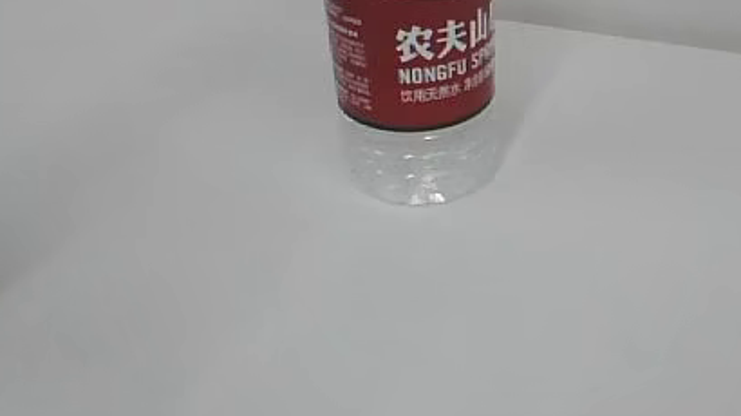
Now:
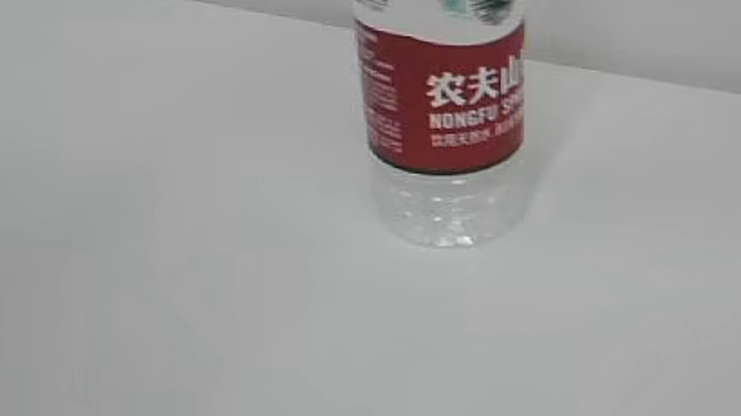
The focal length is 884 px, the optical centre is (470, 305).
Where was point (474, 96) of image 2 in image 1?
[443, 50]
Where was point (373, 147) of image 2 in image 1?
[342, 105]
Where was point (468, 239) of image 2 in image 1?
[441, 196]
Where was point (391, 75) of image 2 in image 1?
[359, 30]
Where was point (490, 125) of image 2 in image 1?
[460, 80]
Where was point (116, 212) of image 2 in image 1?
[85, 177]
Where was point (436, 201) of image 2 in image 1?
[408, 158]
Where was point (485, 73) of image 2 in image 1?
[453, 26]
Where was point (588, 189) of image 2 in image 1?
[560, 145]
